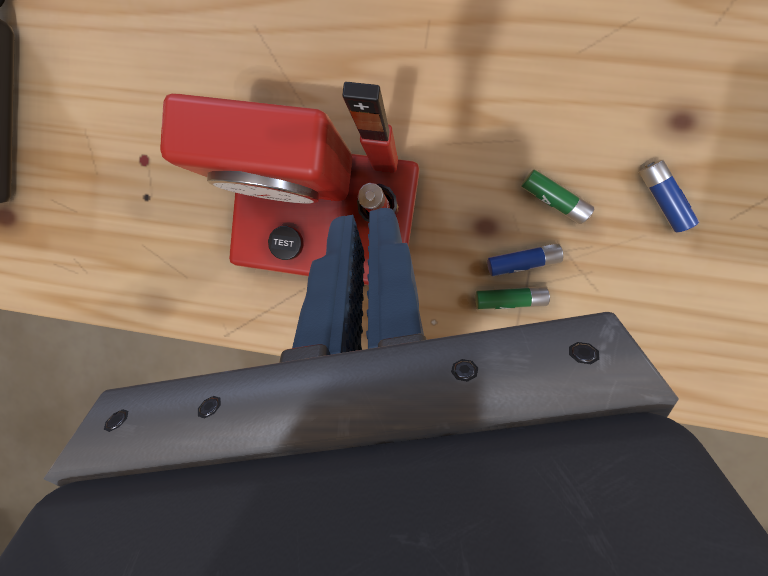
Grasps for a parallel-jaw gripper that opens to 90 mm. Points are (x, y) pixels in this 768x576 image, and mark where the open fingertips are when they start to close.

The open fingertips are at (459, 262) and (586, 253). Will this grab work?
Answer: Yes

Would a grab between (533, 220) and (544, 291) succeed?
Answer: No

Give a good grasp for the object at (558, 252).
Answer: [[474, 264], [570, 253]]

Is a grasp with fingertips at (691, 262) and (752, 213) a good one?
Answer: No

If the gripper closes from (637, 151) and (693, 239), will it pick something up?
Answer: Yes

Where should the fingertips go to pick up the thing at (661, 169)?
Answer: [[638, 211], [687, 182]]

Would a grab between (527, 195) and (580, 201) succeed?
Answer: No

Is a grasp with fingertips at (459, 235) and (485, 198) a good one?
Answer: No

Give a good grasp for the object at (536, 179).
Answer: [[538, 220], [569, 176]]

